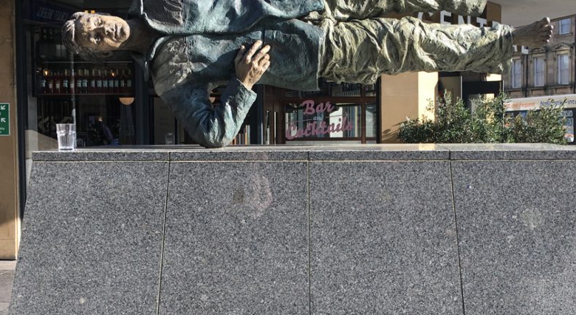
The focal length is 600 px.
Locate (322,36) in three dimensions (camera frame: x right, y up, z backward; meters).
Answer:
(0.21, 0.75, -3.69)

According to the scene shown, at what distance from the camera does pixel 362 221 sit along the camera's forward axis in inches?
128

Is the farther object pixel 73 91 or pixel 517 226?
pixel 73 91

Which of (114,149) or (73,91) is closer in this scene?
(114,149)

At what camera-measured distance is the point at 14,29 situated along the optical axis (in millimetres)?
8625

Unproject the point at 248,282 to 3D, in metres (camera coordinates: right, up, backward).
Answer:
(-0.21, -0.67, -3.23)

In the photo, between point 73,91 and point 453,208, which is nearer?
point 453,208

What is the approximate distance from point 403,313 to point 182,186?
138 centimetres

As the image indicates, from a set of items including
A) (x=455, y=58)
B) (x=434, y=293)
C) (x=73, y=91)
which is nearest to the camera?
(x=434, y=293)

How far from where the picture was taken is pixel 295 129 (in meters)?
10.1

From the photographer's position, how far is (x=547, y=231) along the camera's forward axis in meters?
3.15

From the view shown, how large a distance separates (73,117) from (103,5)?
174 centimetres

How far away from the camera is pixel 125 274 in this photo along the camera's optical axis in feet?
10.8

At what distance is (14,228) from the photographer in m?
8.73

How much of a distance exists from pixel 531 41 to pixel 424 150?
107cm

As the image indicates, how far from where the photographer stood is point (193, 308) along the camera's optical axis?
324cm

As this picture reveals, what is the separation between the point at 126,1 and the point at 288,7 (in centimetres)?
591

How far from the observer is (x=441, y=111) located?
372 inches

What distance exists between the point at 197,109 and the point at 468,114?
6579 mm

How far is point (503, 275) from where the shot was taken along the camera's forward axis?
3152 mm

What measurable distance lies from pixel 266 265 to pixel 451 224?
102cm

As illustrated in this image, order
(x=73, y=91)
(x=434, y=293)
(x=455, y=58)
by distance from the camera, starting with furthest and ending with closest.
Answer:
(x=73, y=91), (x=455, y=58), (x=434, y=293)

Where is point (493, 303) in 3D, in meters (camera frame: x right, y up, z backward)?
(1.08, -0.77, -3.13)
